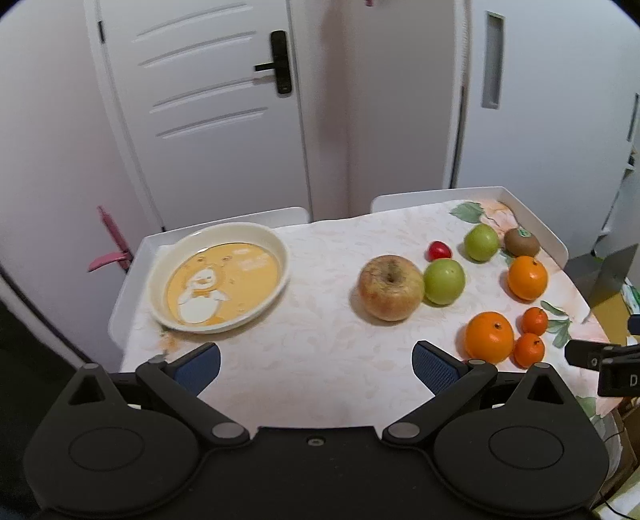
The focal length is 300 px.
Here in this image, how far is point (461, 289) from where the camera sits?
31.7cm

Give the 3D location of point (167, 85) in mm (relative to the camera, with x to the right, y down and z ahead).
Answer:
(-598, -766, 903)

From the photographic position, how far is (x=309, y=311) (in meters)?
0.347

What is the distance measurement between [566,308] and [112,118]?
1530 millimetres

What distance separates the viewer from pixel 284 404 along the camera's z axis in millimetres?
266

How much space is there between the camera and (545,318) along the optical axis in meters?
0.272

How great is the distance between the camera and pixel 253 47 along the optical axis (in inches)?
34.40

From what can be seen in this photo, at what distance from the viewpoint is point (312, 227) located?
0.461 meters

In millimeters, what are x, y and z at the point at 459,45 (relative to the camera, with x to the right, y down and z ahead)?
(239, -386, 341)

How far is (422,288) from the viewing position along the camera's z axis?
11.84 inches

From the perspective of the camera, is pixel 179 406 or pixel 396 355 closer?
pixel 179 406

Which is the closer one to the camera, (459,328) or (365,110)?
(459,328)

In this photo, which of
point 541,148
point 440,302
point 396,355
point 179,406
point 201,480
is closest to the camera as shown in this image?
point 201,480

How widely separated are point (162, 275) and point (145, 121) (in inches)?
40.03

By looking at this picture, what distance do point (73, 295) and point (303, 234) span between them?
77.3 centimetres

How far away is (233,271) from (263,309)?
9.3cm

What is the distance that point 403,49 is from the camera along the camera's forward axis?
50.7 centimetres

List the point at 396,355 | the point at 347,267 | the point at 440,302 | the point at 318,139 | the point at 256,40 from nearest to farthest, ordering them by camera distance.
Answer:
the point at 396,355 < the point at 440,302 < the point at 347,267 < the point at 256,40 < the point at 318,139

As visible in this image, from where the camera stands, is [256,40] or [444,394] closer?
[444,394]

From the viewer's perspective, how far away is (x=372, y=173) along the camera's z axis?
987mm

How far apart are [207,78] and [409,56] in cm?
82.0

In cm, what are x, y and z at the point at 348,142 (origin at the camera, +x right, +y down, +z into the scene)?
(13.9, -59.0, 120.8)

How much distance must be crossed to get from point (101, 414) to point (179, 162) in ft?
4.375
